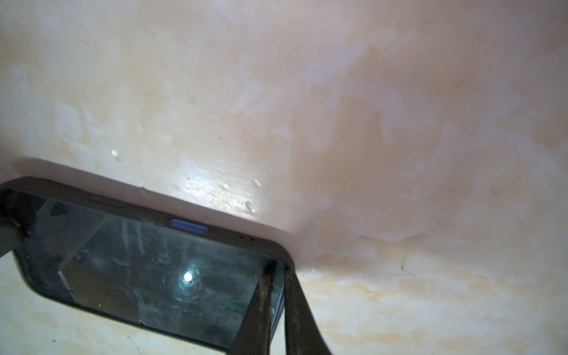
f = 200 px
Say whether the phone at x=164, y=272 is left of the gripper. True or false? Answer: True
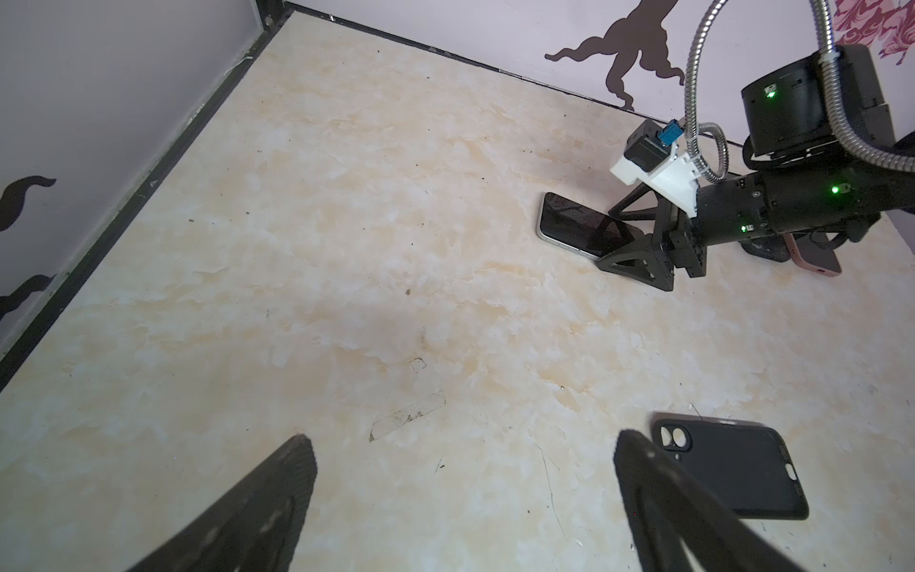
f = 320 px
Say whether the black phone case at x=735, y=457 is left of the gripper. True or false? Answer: False
